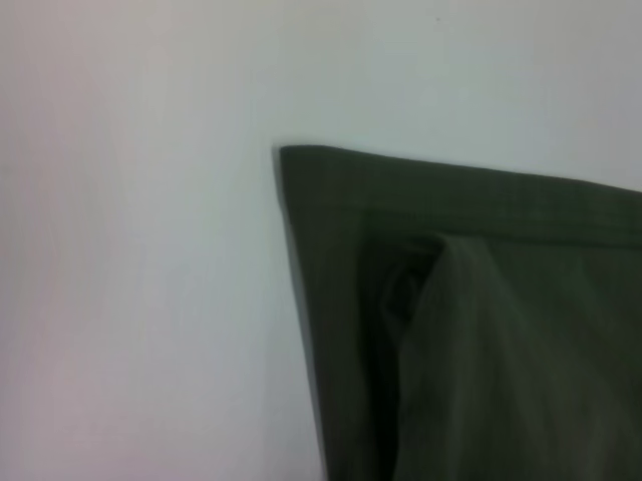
Q1. Report the depth value at point (134,42).
Options: 30.6 centimetres | 52.4 centimetres | 10.4 centimetres | 17.9 centimetres
A1. 17.9 centimetres

Q2. Depth to point (94,337), please.
Options: 34.9 centimetres | 16.0 centimetres | 166.7 centimetres | 76.3 centimetres
A2. 16.0 centimetres

Q3. Any idea how far point (134,42) is from point (575,166)?
Options: 10.5 centimetres | 18.6 centimetres | 33.0 centimetres | 58.7 centimetres
A3. 18.6 centimetres

Q4. How far apart are point (265,137) and point (94,337) in real space, point to point?
Options: 3.8 centimetres | 7.9 centimetres
A4. 7.9 centimetres

Q5. Find the real distance, not the image one, between point (243,406) and point (238,344). (in cm)
A5. 1.8 centimetres.

